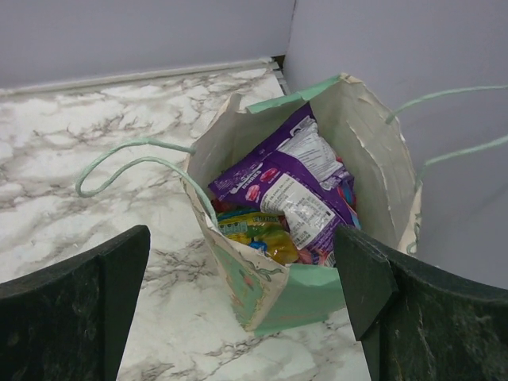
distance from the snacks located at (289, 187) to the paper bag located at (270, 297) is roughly 9.3 centimeters
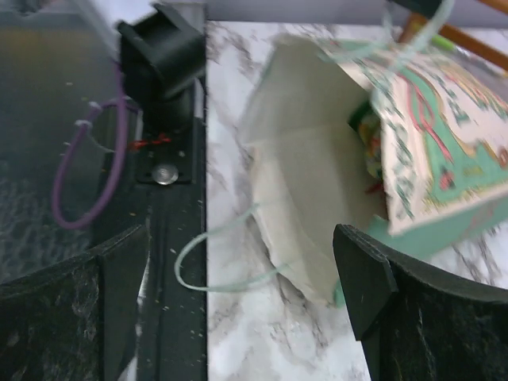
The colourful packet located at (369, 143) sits 38.7 centimeters from the camera.
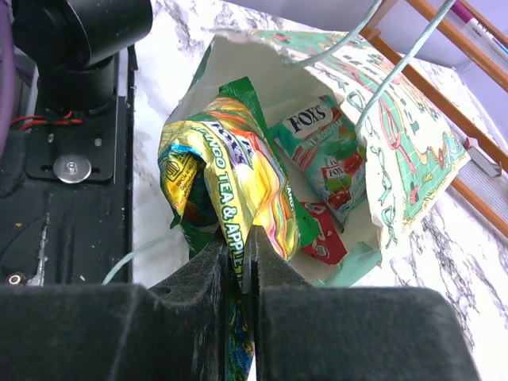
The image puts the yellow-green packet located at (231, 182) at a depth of 11.7 centimeters.
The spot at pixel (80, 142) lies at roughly 29.2 centimeters from the camera.
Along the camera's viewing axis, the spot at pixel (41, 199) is 25.9 centimeters out.
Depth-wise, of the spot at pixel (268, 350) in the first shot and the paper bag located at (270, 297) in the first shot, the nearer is the paper bag located at (270, 297) in the first shot.
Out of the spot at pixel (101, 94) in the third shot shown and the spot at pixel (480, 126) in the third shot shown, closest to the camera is the spot at pixel (101, 94) in the third shot shown.
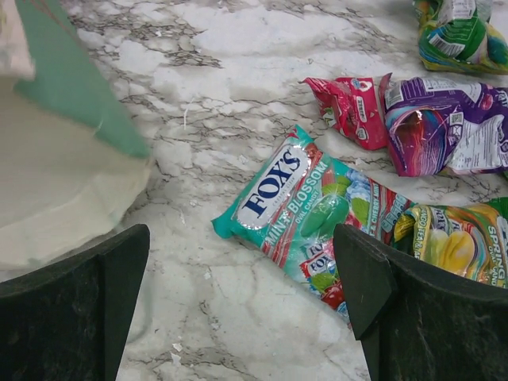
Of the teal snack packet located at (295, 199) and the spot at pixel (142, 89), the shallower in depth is the teal snack packet located at (295, 199).
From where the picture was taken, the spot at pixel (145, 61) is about 36.2 centimeters away.
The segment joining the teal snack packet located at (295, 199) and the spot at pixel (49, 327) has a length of 22.7 centimeters.
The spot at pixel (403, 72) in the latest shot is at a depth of 35.8 centimeters.
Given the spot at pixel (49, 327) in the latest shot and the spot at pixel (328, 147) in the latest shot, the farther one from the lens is the spot at pixel (328, 147) in the latest shot.
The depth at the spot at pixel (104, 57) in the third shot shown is 23.2 centimeters.
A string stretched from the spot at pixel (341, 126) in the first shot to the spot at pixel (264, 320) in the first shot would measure 22.5 centimeters.
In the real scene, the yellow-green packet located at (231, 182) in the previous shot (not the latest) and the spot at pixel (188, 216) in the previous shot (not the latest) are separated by 2.6 centimeters, point to point.
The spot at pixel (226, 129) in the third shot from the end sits 43.4 centimeters from the camera.
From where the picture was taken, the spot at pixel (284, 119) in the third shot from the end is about 33.8 centimeters away.
